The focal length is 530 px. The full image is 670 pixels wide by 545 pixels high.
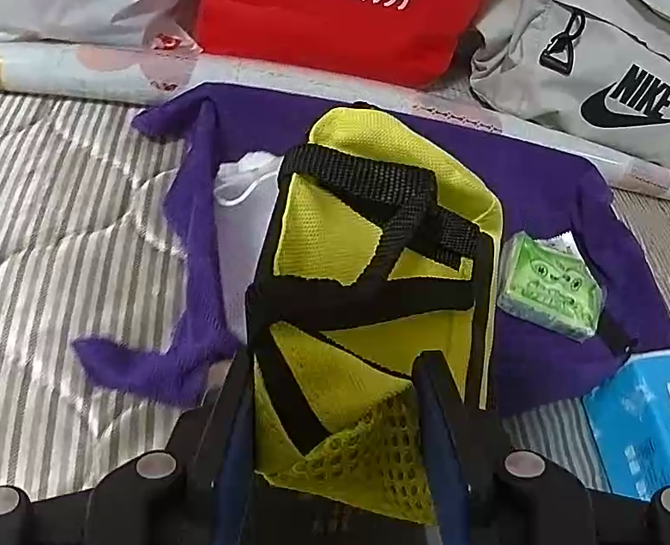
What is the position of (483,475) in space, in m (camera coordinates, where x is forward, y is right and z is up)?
(0.075, 0.023, -0.032)

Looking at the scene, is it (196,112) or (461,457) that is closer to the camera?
(461,457)

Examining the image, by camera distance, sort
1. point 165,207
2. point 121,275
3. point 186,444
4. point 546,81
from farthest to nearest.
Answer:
point 546,81 → point 165,207 → point 121,275 → point 186,444

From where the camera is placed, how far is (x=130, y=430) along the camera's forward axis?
0.22 metres

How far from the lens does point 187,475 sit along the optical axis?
76 millimetres

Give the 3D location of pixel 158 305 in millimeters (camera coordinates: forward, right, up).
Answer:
(264, -92, -18)

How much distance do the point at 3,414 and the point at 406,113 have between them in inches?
12.67

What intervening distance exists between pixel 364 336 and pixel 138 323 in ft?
0.56

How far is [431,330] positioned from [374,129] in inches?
2.17

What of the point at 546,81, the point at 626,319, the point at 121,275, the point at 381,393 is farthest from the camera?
the point at 546,81

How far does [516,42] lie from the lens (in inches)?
16.97

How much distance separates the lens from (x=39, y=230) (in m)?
0.26

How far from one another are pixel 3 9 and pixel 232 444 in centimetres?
33.3

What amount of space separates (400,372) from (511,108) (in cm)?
40.6

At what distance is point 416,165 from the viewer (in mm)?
139

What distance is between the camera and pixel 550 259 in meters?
0.33

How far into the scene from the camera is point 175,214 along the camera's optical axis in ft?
0.92

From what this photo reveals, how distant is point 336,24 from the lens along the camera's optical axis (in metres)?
0.39

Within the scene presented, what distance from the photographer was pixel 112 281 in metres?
0.26

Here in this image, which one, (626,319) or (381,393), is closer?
(381,393)

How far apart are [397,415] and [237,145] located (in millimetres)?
245

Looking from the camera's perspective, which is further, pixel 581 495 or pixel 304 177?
pixel 304 177

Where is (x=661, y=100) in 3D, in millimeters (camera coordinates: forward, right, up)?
(447, 339, 171)
